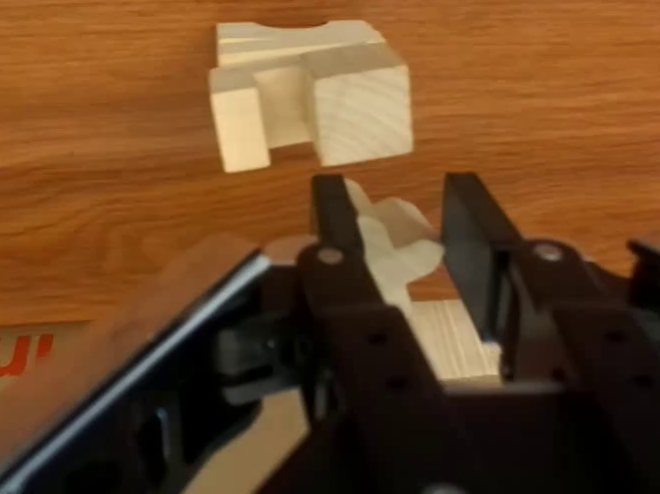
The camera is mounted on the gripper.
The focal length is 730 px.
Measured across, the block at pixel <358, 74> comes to three centimetres.
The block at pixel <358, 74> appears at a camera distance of twenty-two centimetres.
